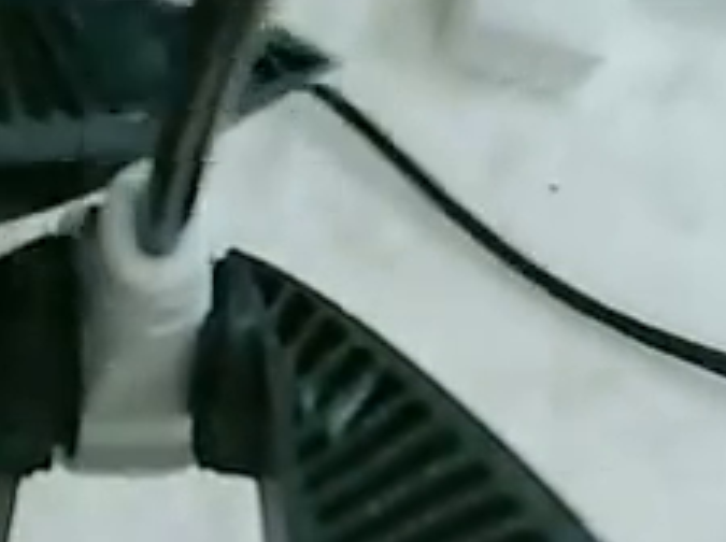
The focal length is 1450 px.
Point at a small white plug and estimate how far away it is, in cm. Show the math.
Position in the image: (140, 395)
Opposite edges: (84, 315), (200, 322)
Size in pixels = sqrt((200 - 84)**2 + (322 - 315)**2) = 116 px
Real size ~ 1.0 cm
Distance from the camera = focal length * real size / size in pixels = 1450 * 1.0 / 116 = 12.5 cm
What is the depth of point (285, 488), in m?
0.103
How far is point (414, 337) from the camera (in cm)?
26.2
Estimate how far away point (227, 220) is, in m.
0.268
